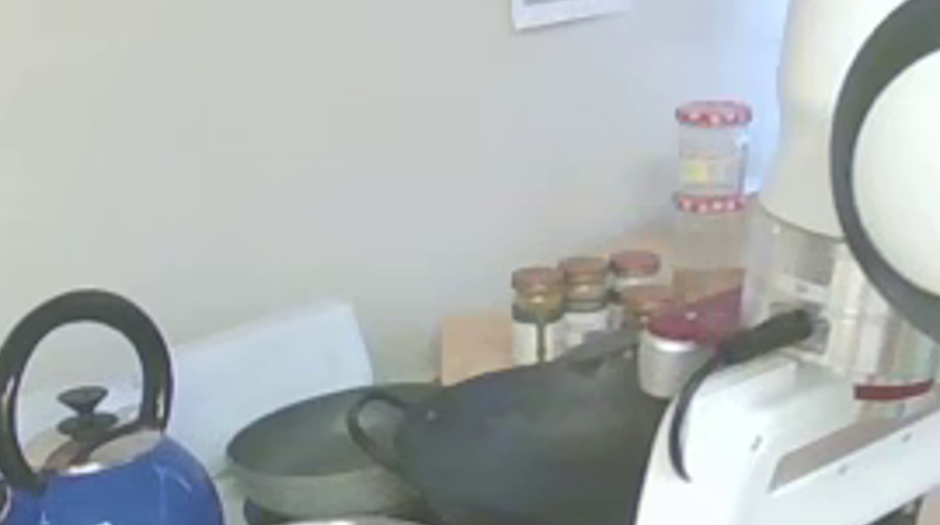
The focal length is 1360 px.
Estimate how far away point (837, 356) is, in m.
0.48
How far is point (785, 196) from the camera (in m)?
0.48
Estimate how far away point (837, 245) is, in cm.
46.3
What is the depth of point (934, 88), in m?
0.34
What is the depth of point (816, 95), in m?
0.46
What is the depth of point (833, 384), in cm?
48.1
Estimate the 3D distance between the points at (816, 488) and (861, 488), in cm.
3.3
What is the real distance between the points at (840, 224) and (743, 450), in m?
0.08
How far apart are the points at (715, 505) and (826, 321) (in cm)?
7.7
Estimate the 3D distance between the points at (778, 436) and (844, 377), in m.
0.04
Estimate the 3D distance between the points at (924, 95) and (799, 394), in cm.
14.6
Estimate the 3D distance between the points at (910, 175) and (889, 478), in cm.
21.5
